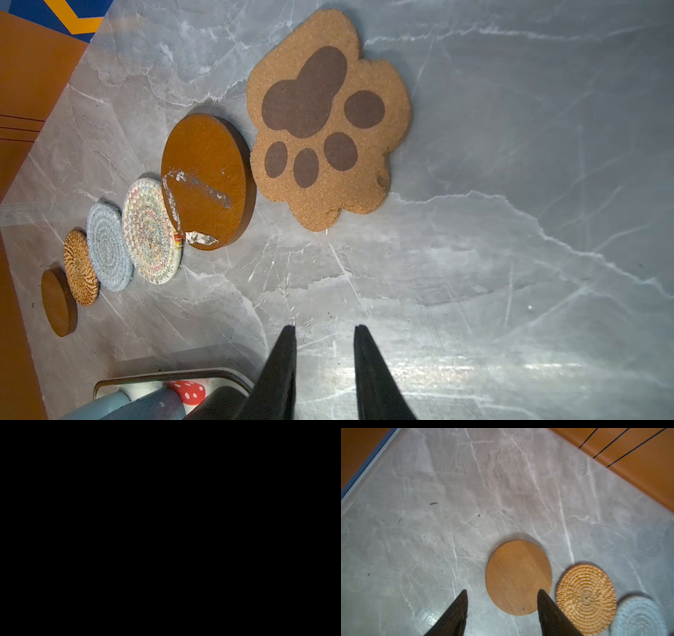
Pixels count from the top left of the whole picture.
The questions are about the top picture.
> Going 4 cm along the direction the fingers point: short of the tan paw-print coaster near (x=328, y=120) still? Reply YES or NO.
YES
